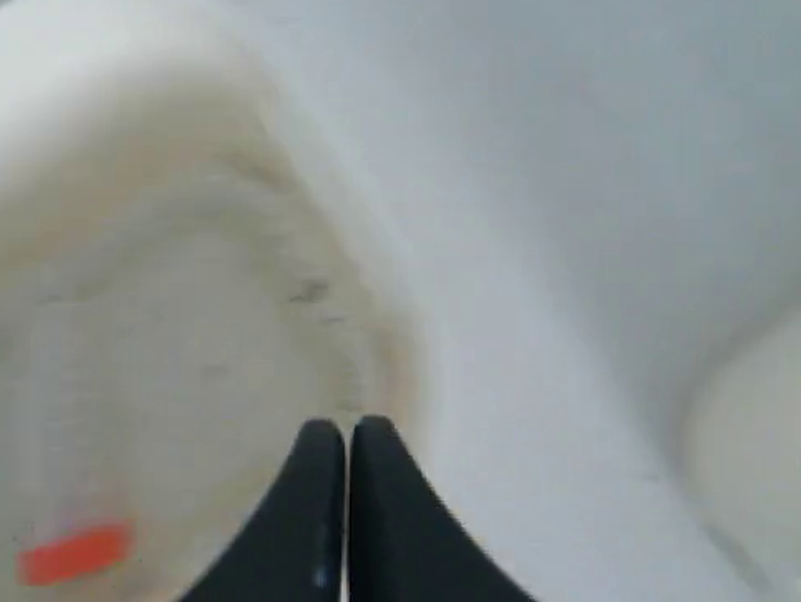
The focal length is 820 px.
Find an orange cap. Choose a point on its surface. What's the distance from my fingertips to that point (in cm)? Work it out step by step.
Where the fingertips would meet: pixel (348, 479), depth ≈ 12.0 cm
Orange cap: pixel (77, 554), depth ≈ 32.6 cm
Forward = object depth - fingertip depth = 32.6 - 12.0 = 20.6 cm
Right of the fingertips ≈ -10.8 cm
Down from the fingertips ≈ 8.4 cm
Straight-line distance = √(forward² + right² + down²) = √(20.6² + (-10.8)² + 8.4²) = 24.7 cm
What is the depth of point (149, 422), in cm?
33.3
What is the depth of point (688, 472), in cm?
31.7
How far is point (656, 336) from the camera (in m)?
0.32
